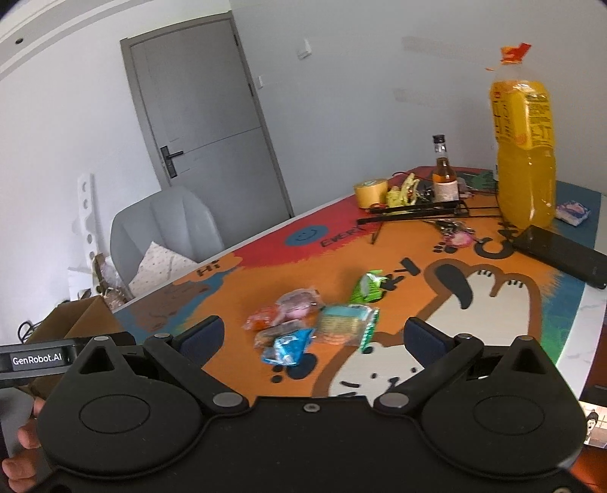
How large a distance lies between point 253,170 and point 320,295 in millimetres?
1811

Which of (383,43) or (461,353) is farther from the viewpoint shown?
(383,43)

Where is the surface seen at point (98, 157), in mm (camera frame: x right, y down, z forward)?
(-1431, -621, 1434)

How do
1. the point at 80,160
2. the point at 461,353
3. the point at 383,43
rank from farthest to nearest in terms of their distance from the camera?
the point at 80,160
the point at 383,43
the point at 461,353

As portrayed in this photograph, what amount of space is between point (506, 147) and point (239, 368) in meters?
0.488

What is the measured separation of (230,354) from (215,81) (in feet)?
6.555

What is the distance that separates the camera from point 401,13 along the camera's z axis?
2.119 ft

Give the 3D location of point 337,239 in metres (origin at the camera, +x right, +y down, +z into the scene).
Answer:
(0.047, -0.020, 0.526)

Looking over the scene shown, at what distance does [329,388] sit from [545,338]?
22.2 centimetres

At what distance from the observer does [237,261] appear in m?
0.569

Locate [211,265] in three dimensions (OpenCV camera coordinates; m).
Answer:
(-0.216, 0.033, 0.587)

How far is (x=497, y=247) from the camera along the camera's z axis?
13.95 inches

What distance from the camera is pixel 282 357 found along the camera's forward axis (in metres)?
0.271

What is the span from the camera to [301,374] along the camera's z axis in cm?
26.8

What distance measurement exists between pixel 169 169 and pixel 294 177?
87.9 centimetres

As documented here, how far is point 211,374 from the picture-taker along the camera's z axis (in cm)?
29.5

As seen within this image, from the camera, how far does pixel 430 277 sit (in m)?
0.349

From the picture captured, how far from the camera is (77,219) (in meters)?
1.437

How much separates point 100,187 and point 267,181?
1251 mm

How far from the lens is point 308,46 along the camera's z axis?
1110mm

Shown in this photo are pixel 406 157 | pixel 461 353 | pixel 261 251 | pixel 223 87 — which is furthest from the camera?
pixel 223 87

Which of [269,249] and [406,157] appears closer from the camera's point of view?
[269,249]

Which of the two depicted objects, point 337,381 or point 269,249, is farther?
point 269,249
